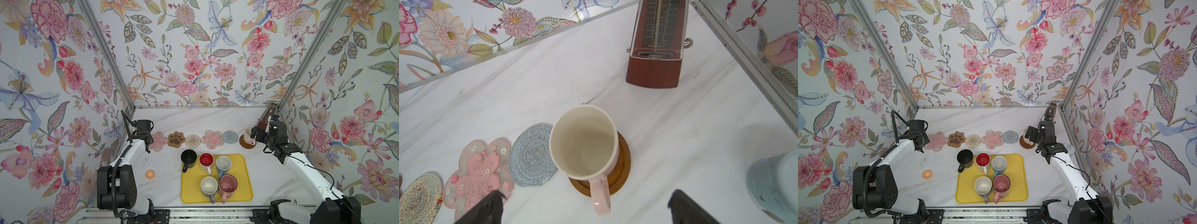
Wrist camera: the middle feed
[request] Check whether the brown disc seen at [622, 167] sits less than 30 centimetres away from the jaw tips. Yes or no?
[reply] Yes.
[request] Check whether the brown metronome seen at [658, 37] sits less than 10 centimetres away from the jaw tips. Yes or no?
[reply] No.
